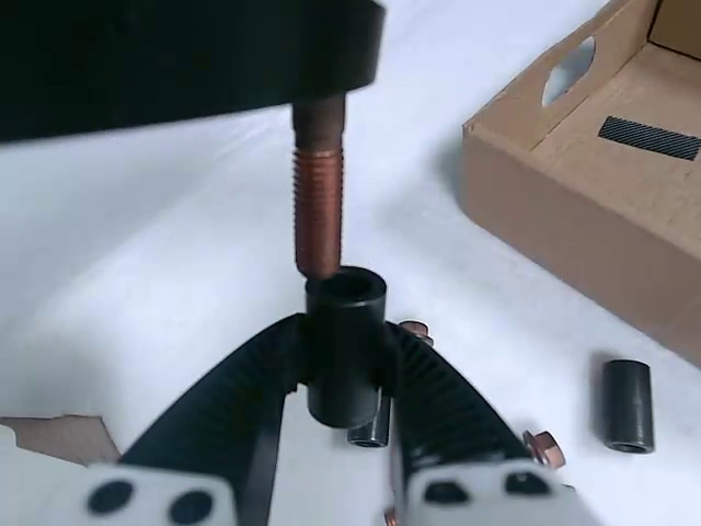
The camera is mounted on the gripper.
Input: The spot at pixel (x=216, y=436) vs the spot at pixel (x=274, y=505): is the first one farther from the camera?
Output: no
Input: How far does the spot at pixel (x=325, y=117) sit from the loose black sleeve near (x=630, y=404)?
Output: 18.0 cm
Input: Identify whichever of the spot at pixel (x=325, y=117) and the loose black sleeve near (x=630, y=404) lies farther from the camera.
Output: the loose black sleeve near (x=630, y=404)
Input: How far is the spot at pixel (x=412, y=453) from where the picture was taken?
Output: 8.6 cm
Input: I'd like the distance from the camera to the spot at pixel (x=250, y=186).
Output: 30.7 cm
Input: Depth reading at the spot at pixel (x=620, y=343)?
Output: 22.5 cm
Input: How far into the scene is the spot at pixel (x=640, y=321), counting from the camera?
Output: 22.3 cm
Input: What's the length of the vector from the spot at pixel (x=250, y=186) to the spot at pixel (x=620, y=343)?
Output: 22.0 cm
